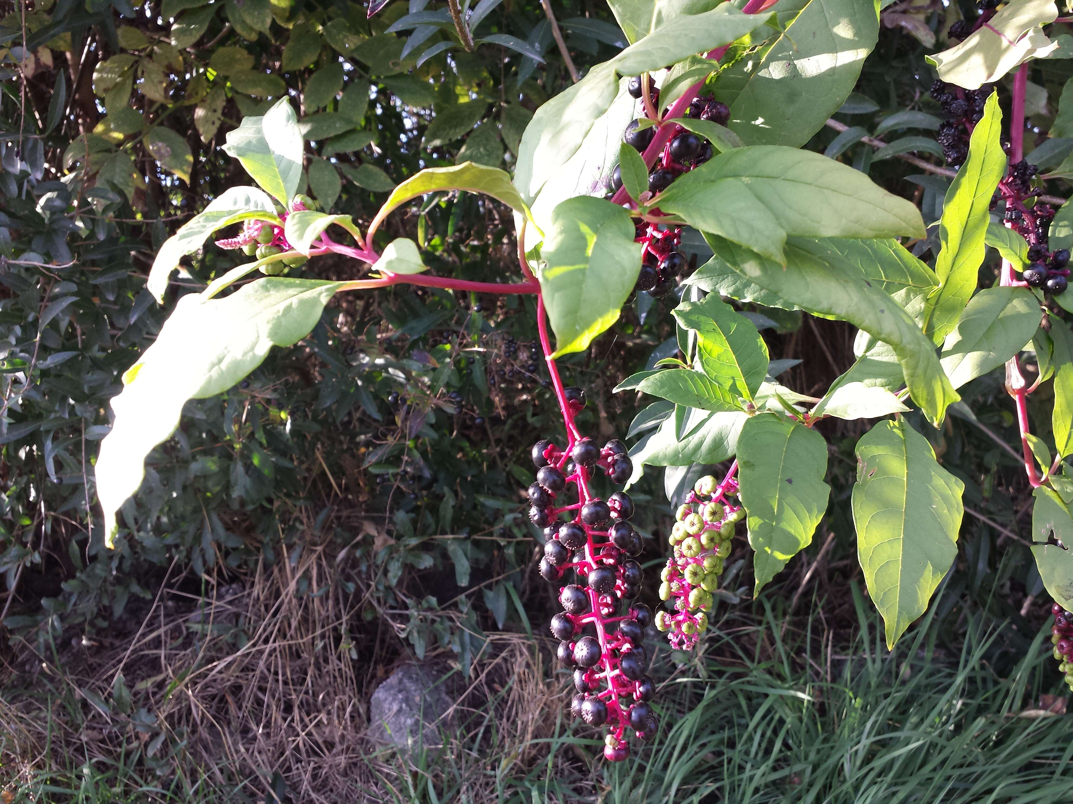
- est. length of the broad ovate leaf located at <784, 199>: 5 in
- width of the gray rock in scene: 6 in
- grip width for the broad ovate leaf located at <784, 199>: 2 in
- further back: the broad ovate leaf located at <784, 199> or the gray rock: the gray rock
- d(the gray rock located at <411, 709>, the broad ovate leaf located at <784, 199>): 54 in
